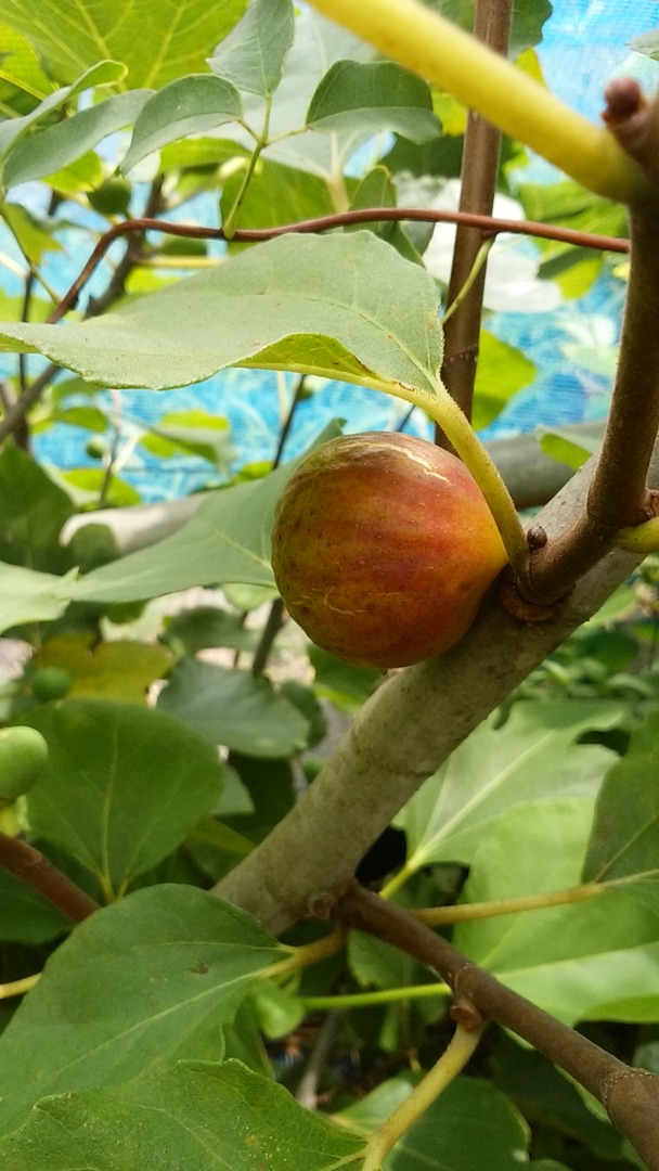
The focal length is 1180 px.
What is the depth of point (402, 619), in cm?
20.7
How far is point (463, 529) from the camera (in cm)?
20.7
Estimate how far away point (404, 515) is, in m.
0.21
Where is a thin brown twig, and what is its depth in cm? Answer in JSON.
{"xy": [334, 221], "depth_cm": 28.7}
